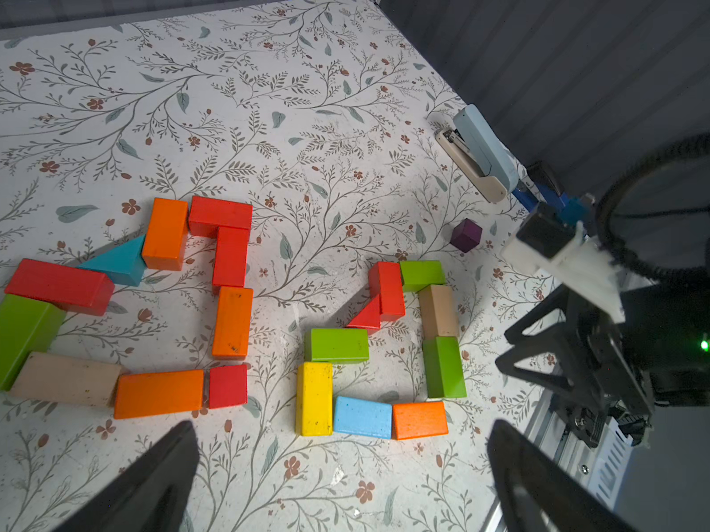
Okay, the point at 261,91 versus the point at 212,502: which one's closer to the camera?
The point at 212,502
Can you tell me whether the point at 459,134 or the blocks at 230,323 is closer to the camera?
The blocks at 230,323
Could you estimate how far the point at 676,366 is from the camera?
8.4 in
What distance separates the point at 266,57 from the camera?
17.8 in
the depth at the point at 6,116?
11.1 in
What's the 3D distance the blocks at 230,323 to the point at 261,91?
12.7 in
